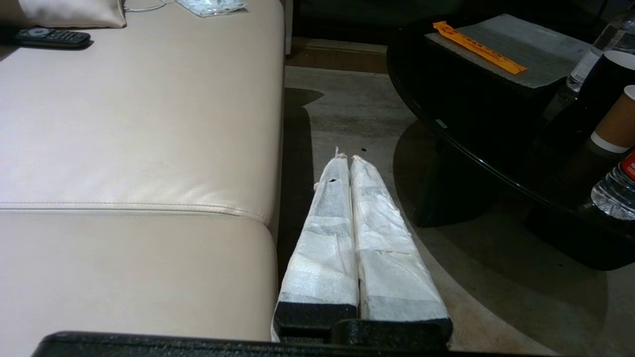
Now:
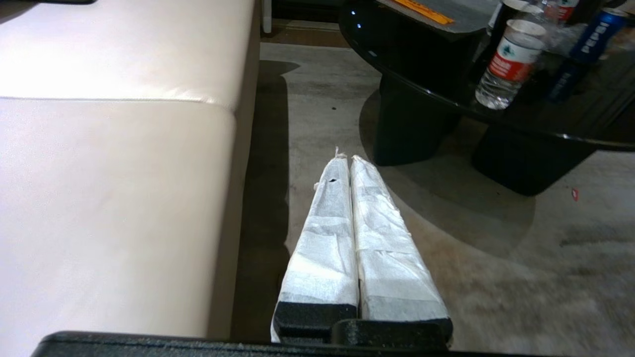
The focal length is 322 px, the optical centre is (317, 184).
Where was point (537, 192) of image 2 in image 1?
[612, 268]
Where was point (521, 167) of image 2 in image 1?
[593, 239]
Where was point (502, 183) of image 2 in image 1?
[564, 251]
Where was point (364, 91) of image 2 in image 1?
[396, 128]
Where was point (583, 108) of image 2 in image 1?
out of view
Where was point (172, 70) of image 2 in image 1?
[186, 159]
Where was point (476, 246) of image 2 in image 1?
[545, 343]
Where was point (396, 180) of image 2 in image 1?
[440, 246]
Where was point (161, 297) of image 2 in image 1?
out of view
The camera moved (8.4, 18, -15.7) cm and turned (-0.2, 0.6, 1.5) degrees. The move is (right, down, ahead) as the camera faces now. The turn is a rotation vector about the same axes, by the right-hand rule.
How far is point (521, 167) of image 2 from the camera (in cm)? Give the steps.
In image 1: (593, 239)
Lens distortion: small
With the camera's turn undone = (593, 239) rotated by (0.2, -0.6, -1.5) degrees = (588, 230)
Disparity in x = 588 − 521 = 67 px
Pixels from centre = 588 − 317 = 271 px
Depth = (focal length × move right − pixels from centre × move ahead) ÷ disparity = (322 × 8.4 − 271 × (-15.7)) ÷ 67 = (2704.8 − (-4254.7)) ÷ 67 = 6959.5 ÷ 67 = 103.9 cm
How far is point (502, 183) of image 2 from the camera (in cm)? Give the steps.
In image 1: (564, 251)
Lens distortion: small
With the camera's turn undone = (564, 251) rotated by (0.2, -0.6, -1.5) degrees = (560, 243)
Disparity in y = 243 − 183 = 60 px
Pixels from centre = 243 − 184 = 59 px
Depth = (focal length × move down − pixels from centre × move ahead) ÷ disparity = (322 × 18 − 59 × (-15.7)) ÷ 60 = (5796 − (-926.3)) ÷ 60 = 6722.3 ÷ 60 = 112.0 cm
